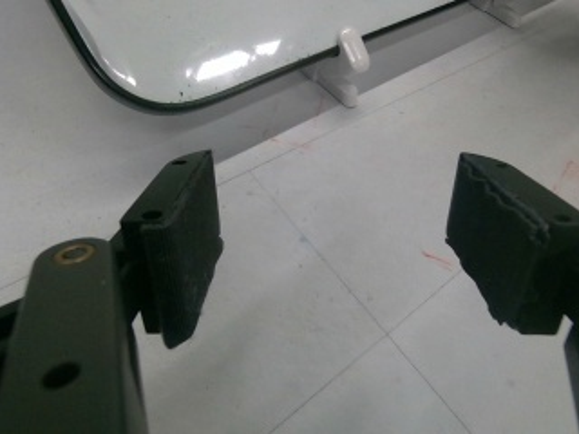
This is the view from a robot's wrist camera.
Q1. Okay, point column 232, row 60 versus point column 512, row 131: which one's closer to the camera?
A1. point column 232, row 60

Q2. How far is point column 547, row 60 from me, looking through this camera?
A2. 26.2cm

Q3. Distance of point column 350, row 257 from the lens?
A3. 16.2cm

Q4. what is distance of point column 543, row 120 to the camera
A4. 22.6cm

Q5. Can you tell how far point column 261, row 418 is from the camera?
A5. 12.6cm

